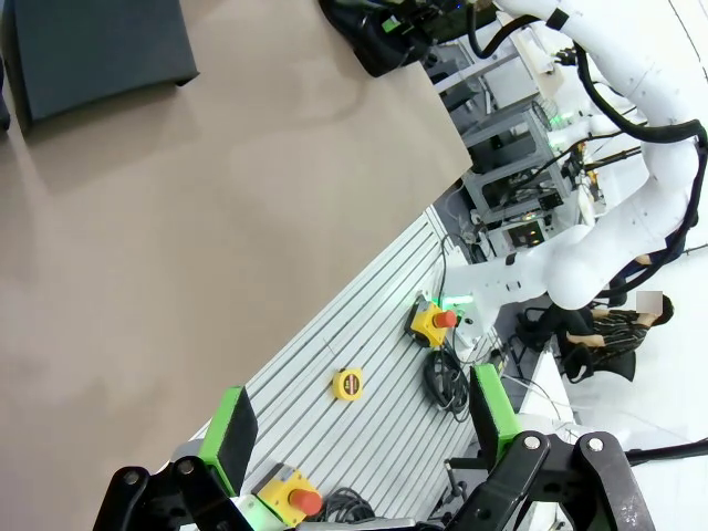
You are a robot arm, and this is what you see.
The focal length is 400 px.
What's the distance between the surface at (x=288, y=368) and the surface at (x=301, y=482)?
19.5 cm
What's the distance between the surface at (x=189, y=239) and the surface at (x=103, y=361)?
17.5 cm
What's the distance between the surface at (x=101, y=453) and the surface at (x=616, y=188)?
315.9 cm
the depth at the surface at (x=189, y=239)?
45.0 cm
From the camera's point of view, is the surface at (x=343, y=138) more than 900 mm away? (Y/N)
N
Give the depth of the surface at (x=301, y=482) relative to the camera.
56.8 cm
